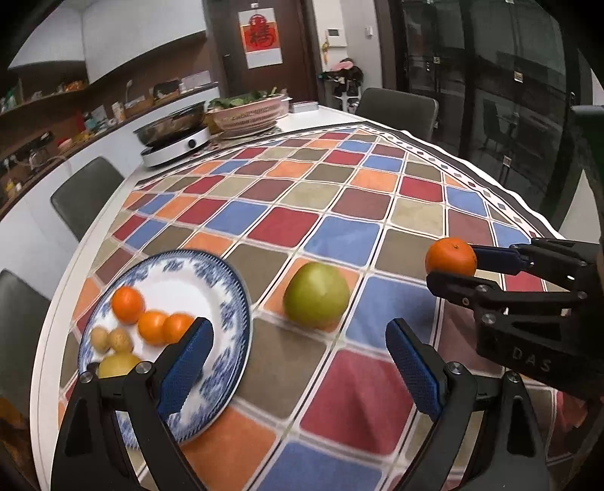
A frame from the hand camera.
which farther the spot at (325, 438) vs the spot at (137, 125): The spot at (137, 125)
more remote of the spot at (436, 91) and the spot at (136, 180): The spot at (436, 91)
camera-to-spot at (262, 209) distance: 309 millimetres
the spot at (376, 84) distance from viewpoint: 1443 millimetres
dist the spot at (325, 438) to the spot at (376, 84): 2124 millimetres
est. distance the spot at (229, 213) to the spot at (262, 209): 48 millimetres
lens-to-spot at (229, 213) distance: 312 millimetres
